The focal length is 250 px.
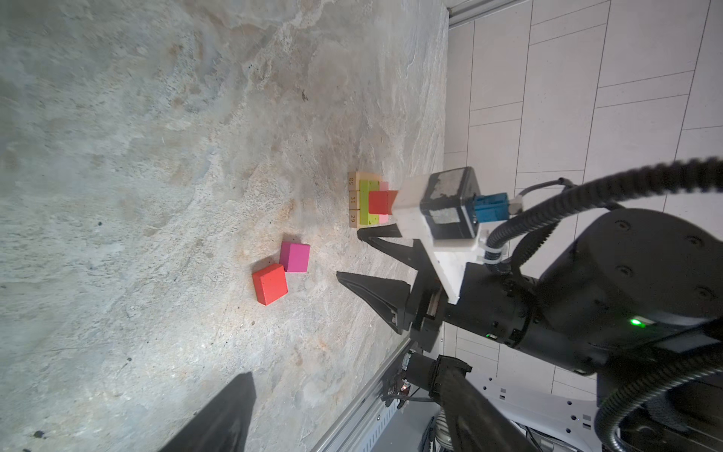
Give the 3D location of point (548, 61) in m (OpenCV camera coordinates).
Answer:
(0.466, -0.389, 0.586)

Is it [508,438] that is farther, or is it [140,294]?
[140,294]

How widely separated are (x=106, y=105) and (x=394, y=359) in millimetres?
553

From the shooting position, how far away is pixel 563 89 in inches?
22.86

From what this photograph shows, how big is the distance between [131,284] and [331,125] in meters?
0.258

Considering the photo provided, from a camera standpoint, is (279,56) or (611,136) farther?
(611,136)

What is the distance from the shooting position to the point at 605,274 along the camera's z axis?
123mm

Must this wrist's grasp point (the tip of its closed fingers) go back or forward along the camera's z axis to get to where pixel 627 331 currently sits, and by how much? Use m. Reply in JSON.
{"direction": "forward", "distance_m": 0.030}

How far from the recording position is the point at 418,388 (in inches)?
23.48

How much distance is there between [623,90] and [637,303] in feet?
2.245

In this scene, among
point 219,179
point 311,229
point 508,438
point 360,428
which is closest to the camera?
point 508,438

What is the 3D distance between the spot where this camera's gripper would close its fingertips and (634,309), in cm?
13.5

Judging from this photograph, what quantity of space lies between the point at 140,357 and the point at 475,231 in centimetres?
24.7

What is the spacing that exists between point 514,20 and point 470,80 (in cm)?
13.6

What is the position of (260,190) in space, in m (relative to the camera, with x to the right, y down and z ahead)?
(-0.089, -0.047, 0.253)

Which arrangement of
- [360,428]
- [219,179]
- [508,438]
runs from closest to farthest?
1. [508,438]
2. [219,179]
3. [360,428]

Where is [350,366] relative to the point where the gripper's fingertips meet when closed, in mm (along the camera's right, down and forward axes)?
(3, 143, 322)

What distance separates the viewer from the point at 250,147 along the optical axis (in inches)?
9.45

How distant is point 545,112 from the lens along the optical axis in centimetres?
60.7

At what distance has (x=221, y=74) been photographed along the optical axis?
0.213 m

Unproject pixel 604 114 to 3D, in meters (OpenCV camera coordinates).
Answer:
(0.559, -0.258, 0.550)

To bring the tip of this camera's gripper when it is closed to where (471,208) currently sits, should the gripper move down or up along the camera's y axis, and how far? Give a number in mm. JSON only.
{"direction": "up", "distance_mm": 68}

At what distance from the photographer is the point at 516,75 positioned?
2.049 ft

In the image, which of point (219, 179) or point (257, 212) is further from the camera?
point (257, 212)

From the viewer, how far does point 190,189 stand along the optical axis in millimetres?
202

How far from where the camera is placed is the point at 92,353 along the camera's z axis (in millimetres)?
165

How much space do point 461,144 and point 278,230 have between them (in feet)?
2.135
